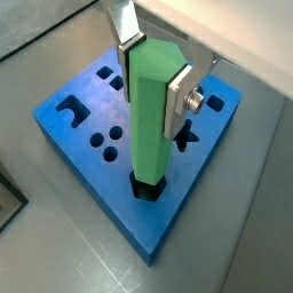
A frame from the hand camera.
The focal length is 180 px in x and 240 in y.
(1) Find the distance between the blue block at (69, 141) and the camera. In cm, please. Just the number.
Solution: 24.0
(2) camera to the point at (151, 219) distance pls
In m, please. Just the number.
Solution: 0.192
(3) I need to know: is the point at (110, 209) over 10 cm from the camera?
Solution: Yes.
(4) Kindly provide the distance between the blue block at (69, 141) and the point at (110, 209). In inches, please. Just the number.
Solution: 3.7
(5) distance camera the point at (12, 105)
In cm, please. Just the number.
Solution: 34.4
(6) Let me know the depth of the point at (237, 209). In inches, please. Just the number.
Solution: 9.7
